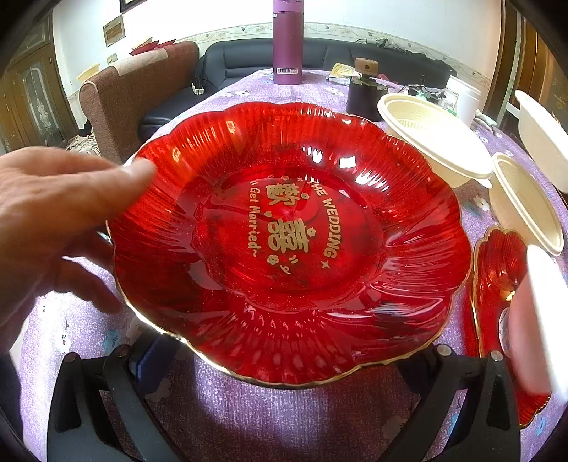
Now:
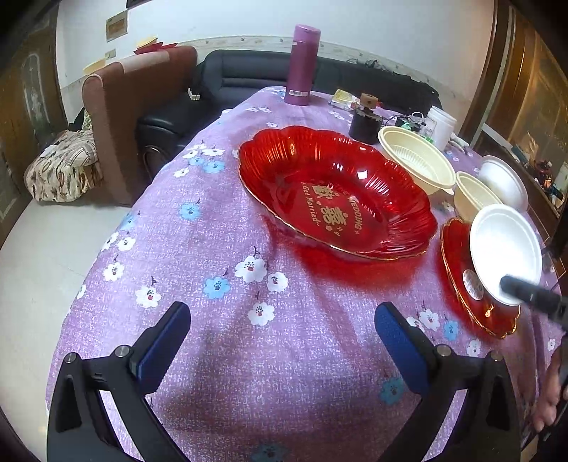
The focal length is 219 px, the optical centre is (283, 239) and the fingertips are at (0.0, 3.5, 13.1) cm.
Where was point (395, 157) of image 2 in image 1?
[403, 133]
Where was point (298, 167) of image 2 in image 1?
[249, 161]
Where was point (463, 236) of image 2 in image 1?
[504, 253]
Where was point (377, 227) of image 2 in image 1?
[365, 251]
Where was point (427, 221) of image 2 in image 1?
[454, 243]
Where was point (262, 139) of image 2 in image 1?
[184, 127]
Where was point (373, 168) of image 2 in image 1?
[367, 151]
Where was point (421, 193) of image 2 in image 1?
[444, 188]
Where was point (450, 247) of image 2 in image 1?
[487, 282]
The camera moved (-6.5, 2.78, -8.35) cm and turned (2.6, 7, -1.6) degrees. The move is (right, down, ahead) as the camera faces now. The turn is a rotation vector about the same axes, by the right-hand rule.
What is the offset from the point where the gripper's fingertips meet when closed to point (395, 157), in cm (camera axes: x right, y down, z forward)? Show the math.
Same point in image 1: (403, 133)
Lens distortion: too large to triangulate
Depth by eye ≈ 25.3 cm
Right of the camera ≈ 15.2 cm
Down from the camera ≈ -11.1 cm
From the fingertips = (right, down, depth) − fingertips = (15.2, -11.1, 25.3) − (0.0, 3.5, 13.1) = (15.2, -14.6, 12.2) cm
Between the fingers? no
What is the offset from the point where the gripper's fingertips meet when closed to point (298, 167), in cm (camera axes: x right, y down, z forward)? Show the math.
Same point in image 1: (249, 161)
Lens distortion: small
Without the rotation = (249, 161) rotated by (-2.6, -7, 1.6) degrees = (224, 169)
Disparity in x = 224 − 298 = -74 px
Pixels from centre = 224 − 283 = -59 px
Depth = (focal length × move right − pixels from centre × move ahead) / disparity = (219 × (-6.5) − (-59) × (-8.35)) / (-74) = (-1423.5 − 492.65) / (-74) = -1916.15 / (-74) = 25.9 cm
Right of the camera ≈ 1.9 cm
Down from the camera ≈ -8.8 cm
From the fingertips = (right, down, depth) − fingertips = (1.9, -8.8, 25.9) − (0.0, 3.5, 13.1) = (1.9, -12.3, 12.8) cm
Between the fingers? no
